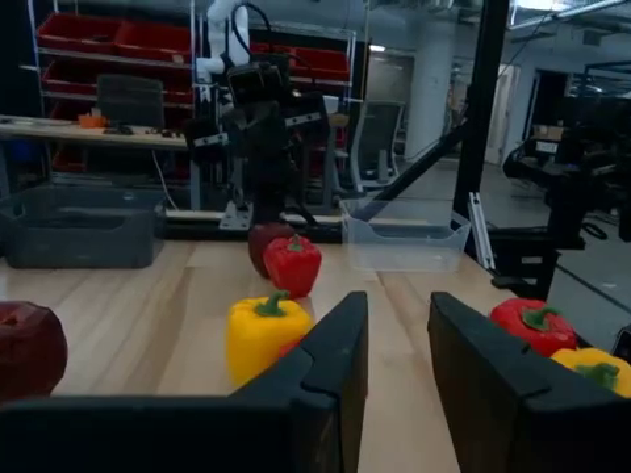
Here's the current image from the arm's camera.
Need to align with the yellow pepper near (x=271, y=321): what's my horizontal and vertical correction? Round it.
Left 3 inches and down 5 inches
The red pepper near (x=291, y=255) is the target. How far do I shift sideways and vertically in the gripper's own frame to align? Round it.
Left 4 inches and down 5 inches
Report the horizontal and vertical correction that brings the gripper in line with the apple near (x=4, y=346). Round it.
Left 10 inches and down 4 inches
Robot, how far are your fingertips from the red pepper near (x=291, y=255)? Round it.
~17 inches
